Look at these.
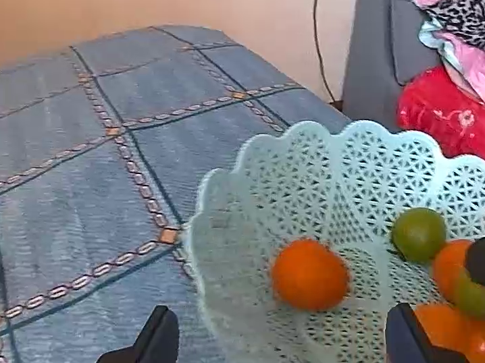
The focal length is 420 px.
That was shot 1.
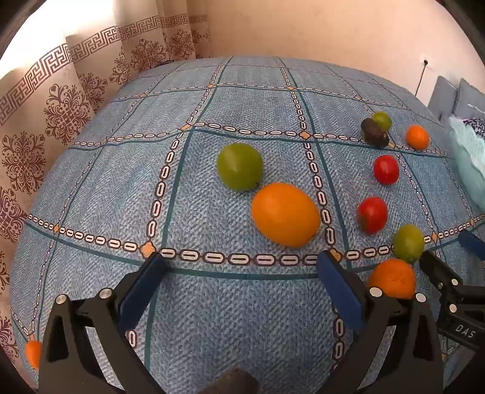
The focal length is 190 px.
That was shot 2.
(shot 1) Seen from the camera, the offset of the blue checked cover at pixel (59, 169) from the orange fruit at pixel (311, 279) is 18.9 cm left, 6.2 cm up and 10.1 cm forward.
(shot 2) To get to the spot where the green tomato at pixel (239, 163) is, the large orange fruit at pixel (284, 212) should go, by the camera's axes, 2.4 cm left, 3.1 cm up and 2.2 cm forward.
